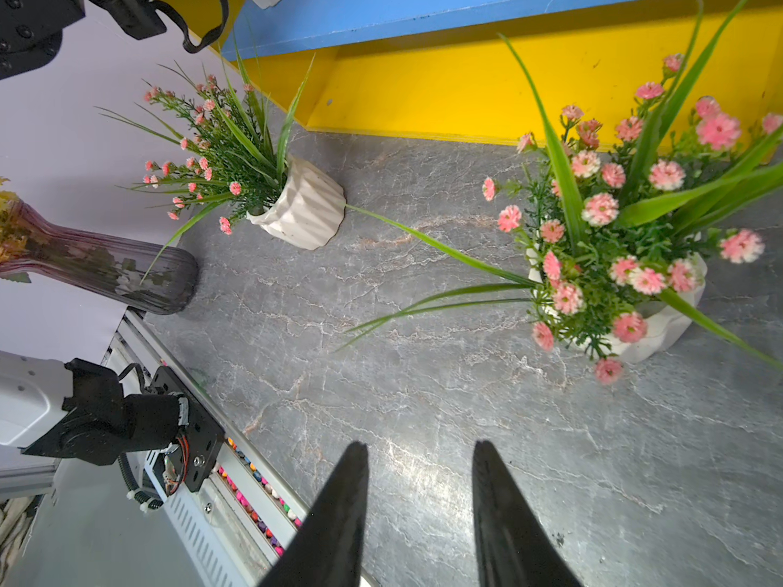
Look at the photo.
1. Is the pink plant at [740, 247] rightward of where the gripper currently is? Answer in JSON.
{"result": true}
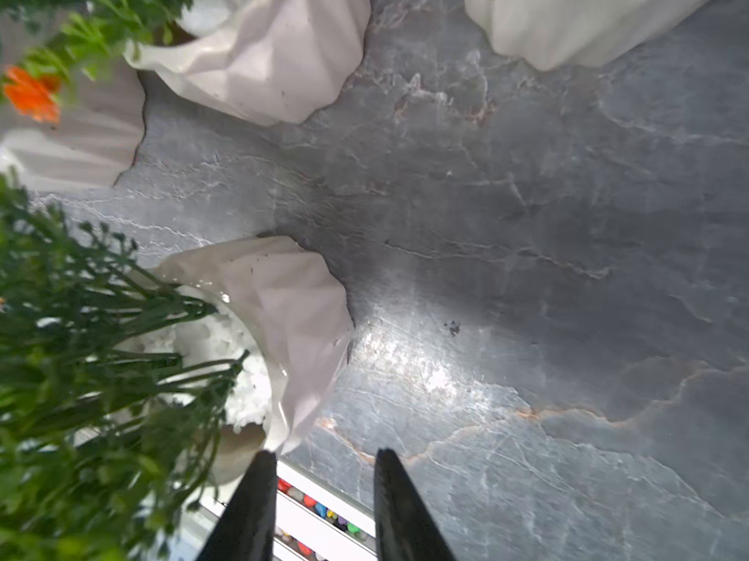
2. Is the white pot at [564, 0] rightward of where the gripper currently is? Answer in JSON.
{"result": true}
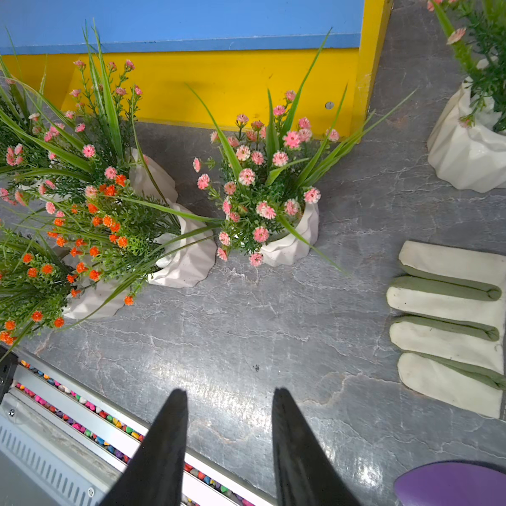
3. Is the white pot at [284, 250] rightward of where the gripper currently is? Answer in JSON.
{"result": true}
